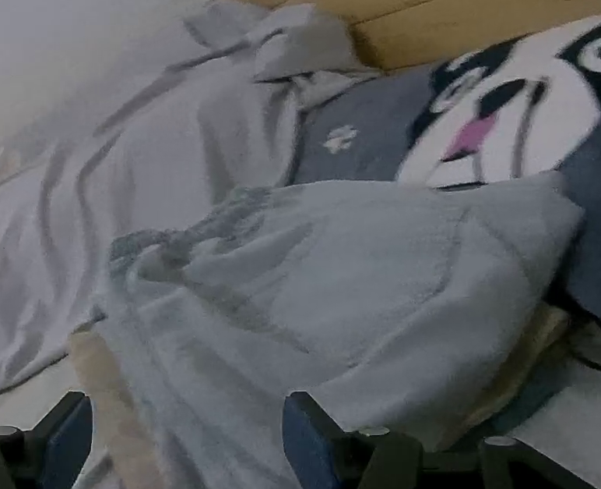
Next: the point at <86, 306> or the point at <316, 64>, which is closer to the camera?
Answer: Should be the point at <86, 306>.
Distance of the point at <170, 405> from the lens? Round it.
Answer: That's 33 centimetres.
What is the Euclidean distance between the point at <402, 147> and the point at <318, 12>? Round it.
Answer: Around 44 centimetres.
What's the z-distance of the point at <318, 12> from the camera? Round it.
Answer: Around 96 centimetres.
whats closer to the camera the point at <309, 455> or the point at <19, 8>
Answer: Going with the point at <309, 455>.
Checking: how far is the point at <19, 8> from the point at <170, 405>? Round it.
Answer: Looks like 135 centimetres.
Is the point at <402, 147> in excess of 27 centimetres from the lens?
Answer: yes
